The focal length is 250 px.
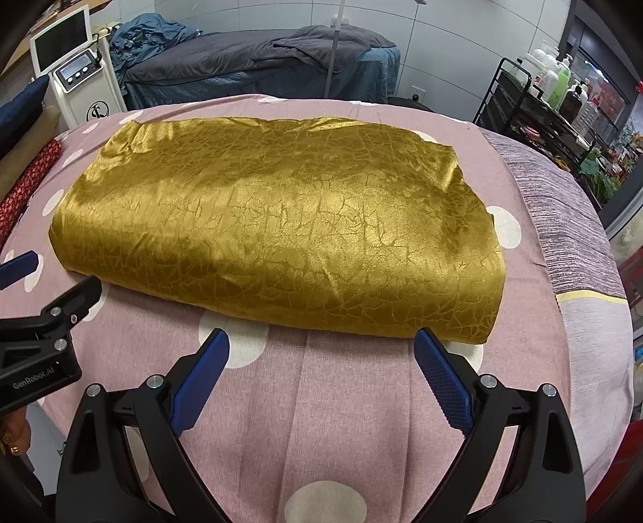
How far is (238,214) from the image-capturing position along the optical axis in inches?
6.90

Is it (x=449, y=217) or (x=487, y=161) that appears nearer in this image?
(x=449, y=217)

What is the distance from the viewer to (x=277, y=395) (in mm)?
187

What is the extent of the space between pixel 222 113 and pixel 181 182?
1.105ft

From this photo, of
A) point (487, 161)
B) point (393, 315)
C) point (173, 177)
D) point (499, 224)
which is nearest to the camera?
point (393, 315)

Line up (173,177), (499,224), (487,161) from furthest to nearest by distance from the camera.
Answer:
(487,161) → (499,224) → (173,177)

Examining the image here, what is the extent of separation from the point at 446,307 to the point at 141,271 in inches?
9.71

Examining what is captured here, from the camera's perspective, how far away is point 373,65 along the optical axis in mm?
673

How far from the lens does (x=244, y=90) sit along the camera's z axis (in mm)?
815

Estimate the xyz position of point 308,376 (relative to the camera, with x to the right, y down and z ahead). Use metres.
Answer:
(-0.009, 0.098, 0.195)

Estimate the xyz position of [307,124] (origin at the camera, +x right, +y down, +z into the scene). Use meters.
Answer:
(-0.016, -0.174, 0.281)

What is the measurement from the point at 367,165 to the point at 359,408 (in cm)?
21.1

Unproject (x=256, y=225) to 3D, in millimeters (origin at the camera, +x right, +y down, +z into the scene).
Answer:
(-45, -26, 172)

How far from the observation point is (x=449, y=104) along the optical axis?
1.044 metres

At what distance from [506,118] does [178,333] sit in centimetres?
105.0

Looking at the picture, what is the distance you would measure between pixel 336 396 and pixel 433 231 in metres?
0.157

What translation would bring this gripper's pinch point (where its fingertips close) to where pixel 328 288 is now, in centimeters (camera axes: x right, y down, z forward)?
(0.5, -1.9, 3.6)

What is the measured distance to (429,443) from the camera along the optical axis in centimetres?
15.9

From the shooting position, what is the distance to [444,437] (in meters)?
0.160

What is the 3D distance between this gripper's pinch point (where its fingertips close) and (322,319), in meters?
0.043

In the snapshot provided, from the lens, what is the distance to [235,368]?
0.198 metres

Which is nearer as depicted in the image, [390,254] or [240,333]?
[390,254]

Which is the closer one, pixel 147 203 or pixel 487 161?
pixel 147 203

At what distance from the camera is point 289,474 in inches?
5.86

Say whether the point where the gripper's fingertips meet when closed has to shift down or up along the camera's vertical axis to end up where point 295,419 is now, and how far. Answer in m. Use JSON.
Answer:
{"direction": "down", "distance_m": 0.095}

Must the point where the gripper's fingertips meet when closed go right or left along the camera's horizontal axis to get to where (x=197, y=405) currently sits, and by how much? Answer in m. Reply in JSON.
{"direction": "left", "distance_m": 0.044}

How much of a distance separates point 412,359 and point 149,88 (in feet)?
5.786
